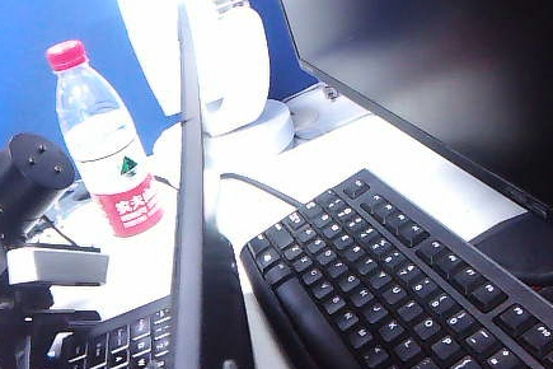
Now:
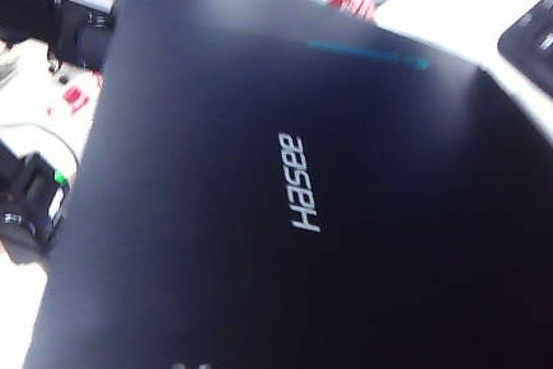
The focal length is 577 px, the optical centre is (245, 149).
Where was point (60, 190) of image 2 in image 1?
out of view
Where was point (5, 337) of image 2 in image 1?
out of view
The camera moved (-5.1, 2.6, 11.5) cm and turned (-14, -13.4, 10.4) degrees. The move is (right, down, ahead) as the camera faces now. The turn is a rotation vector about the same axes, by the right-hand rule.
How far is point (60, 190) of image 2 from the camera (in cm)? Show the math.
In image 1: out of view, so can't triangulate
Estimated depth ≈ 58.5 cm
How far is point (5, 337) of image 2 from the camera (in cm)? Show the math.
In image 1: out of view, so can't triangulate
Estimated depth ≈ 60.4 cm
